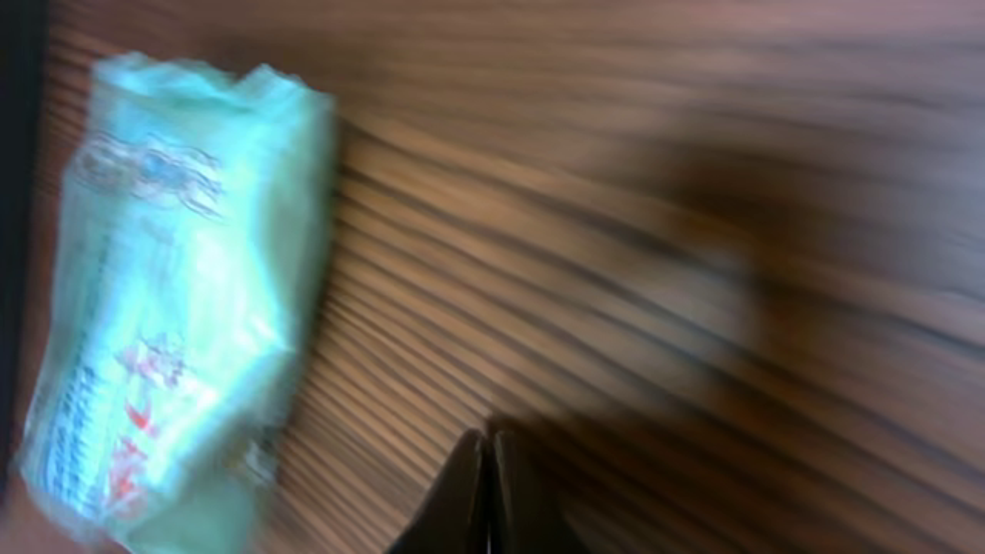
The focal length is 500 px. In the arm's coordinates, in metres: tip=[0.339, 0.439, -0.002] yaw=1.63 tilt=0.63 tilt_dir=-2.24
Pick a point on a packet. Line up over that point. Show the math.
Packet: pixel (193, 223)
Going straight down, the gripper lands at: (500, 449)
Error right in the image ≈ -0.061 m
Error up in the image ≈ 0.045 m
Image right, in the arm's axes = (cos(yaw), sin(yaw)) = (cos(1.63), sin(1.63)) = (-0.059, 0.998)
Image up, in the arm's axes = (-sin(yaw), cos(yaw)) = (-0.998, -0.059)
Move = error right * image right + error up * image up = -0.061 * (-0.059, 0.998) + 0.045 * (-0.998, -0.059) = (-0.041, -0.064) m
Target = tip + move = (0.339, 0.439) + (-0.041, -0.064) = (0.298, 0.375) m
Distance to move = sqrt((-0.041)^2 + (-0.064)^2) = 0.076 m
Already lined up (within 0.02 m)? 0.076 >= 0.02, so no
